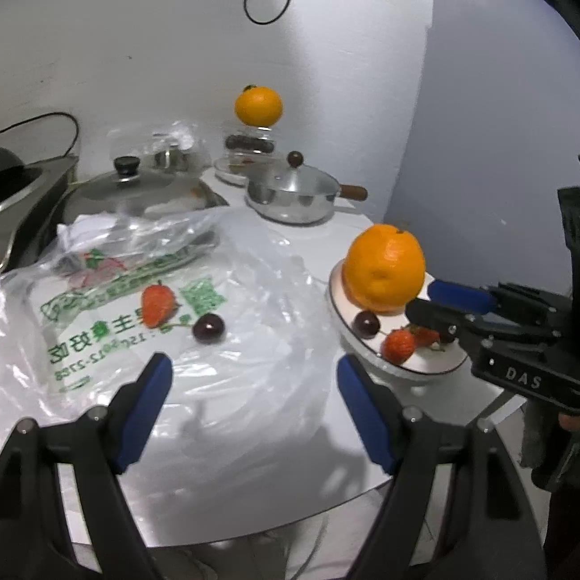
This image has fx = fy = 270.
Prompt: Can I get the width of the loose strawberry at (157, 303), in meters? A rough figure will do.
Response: about 0.04 meters

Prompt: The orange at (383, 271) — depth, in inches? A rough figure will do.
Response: about 10 inches

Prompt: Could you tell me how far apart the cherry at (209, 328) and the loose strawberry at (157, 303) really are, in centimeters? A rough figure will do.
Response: about 6 centimeters

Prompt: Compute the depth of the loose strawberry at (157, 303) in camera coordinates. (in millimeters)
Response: about 247 millimeters

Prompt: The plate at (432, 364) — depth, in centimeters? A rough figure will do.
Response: about 23 centimeters

